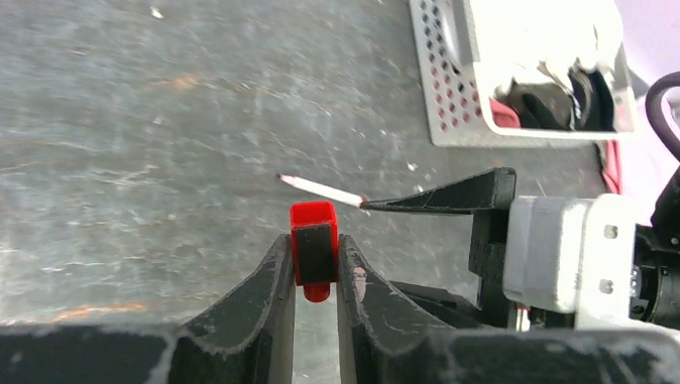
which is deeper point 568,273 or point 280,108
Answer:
Point 280,108
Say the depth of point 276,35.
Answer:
15.1 inches
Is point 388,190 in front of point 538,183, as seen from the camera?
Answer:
Yes
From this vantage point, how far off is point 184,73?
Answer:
13.0 inches
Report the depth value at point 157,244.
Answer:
11.8 inches
